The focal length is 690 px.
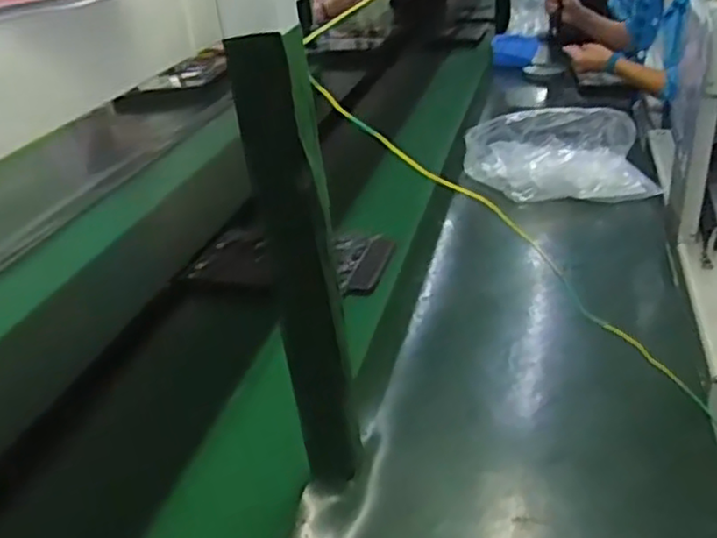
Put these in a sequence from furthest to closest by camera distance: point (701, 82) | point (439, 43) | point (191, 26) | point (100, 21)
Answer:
point (439, 43), point (701, 82), point (191, 26), point (100, 21)

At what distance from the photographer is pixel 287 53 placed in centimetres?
45.2

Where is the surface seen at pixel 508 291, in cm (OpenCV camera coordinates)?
(19.7, 2.9, 88.3)

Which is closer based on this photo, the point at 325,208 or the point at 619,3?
the point at 325,208

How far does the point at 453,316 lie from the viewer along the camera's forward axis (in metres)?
0.873

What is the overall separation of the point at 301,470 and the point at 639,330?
69.0cm

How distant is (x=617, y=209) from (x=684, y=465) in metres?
0.552

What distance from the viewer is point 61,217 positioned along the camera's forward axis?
4.364ft

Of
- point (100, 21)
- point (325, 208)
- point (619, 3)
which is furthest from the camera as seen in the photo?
point (619, 3)

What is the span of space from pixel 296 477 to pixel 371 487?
0.070 meters

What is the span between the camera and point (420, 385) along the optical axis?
0.776 meters

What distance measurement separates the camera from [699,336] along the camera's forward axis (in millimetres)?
869

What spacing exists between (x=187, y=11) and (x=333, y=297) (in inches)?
9.43

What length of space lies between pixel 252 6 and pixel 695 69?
727 millimetres

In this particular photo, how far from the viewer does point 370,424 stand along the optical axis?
72.8 centimetres

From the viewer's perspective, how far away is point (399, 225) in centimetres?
110.1

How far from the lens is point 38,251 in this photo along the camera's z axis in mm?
1209

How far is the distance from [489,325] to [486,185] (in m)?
0.388

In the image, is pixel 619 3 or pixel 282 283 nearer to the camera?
pixel 282 283

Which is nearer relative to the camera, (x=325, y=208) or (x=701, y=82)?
(x=325, y=208)

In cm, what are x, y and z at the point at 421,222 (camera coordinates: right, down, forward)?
(10.1, -7.3, 109.0)

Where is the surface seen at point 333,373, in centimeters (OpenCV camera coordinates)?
(-2.0, 8.7, 56.9)

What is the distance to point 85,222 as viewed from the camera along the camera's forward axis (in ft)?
4.190
